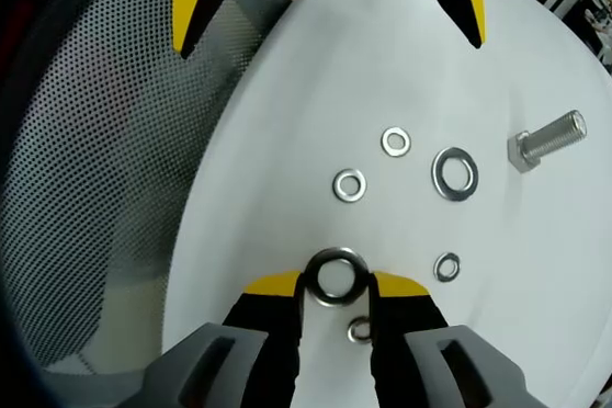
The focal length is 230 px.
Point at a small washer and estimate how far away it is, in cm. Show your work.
Location: (395, 151)
Opposite edges: (384, 131), (406, 153)
Size in the image = sqrt((406 - 384)^2 + (153 - 131)^2) = 31 px
Physical size: about 1.9 cm
Distance from the camera = focal length * physical size / size in the image = 230 * 1.9 / 31 = 14.1 cm
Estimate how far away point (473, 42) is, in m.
0.100
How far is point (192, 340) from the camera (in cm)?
4.7
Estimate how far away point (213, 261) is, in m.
0.126
